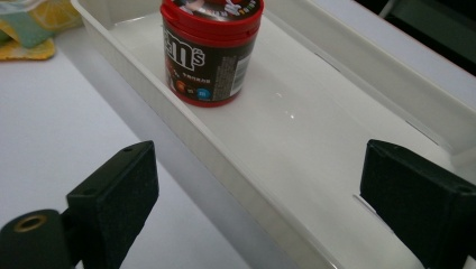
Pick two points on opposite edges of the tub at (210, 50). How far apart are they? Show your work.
Physical size ≈ 5.9 cm
Edge pixels: (165, 53), (250, 53)
Size in pixels = 250 - 165 = 85 px
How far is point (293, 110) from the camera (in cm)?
21.7
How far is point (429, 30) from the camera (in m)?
1.201
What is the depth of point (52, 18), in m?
0.193
